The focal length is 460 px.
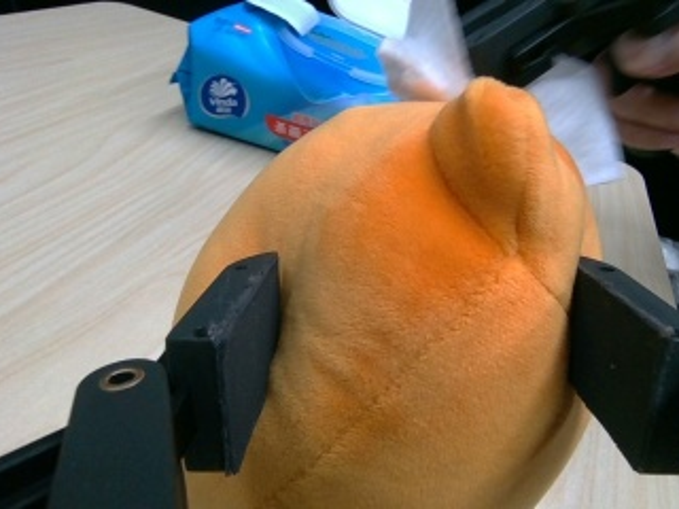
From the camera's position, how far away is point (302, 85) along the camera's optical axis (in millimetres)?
287

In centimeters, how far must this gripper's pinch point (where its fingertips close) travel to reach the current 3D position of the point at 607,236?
25.6

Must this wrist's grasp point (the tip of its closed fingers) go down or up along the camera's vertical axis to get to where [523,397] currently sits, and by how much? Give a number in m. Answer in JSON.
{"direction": "down", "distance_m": 0.017}

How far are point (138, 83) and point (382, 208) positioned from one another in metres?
0.361

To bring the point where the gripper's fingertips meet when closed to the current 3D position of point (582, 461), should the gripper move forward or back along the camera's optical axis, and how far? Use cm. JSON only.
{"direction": "forward", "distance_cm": 6.0}

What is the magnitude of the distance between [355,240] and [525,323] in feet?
0.108

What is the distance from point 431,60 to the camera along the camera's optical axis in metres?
0.137

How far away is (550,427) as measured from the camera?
3.24 inches

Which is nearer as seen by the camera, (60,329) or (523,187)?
(523,187)

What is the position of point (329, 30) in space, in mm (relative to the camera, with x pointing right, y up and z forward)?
(-6, 160, 330)

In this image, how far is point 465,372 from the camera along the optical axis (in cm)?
7.5

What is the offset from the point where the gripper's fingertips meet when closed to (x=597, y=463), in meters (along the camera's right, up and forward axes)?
(0.083, -0.075, 0.060)

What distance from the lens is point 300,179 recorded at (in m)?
0.101

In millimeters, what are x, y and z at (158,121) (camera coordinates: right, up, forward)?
(-126, 93, 333)

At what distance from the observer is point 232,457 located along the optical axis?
71 millimetres

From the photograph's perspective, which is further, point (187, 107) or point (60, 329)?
point (187, 107)

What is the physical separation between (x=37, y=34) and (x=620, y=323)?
1.687 feet

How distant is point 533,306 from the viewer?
77 mm

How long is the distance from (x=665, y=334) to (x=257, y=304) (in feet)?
0.210

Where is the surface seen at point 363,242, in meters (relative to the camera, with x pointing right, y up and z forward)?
(0.005, 0.002, 0.083)

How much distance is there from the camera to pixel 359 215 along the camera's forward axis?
8.5cm

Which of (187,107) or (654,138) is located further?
(187,107)

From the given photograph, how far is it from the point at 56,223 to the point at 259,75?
5.60 inches

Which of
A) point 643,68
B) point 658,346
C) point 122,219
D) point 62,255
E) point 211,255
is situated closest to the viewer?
point 658,346

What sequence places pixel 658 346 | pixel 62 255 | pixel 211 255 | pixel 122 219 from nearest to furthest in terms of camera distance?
1. pixel 658 346
2. pixel 211 255
3. pixel 62 255
4. pixel 122 219

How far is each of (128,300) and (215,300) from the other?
0.148 meters

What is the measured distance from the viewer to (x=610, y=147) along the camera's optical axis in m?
0.167
